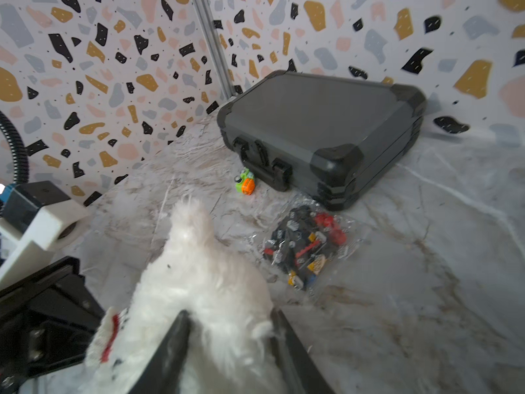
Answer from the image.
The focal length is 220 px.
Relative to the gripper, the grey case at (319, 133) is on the right.
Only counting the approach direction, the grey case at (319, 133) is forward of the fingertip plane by 27.9 cm.
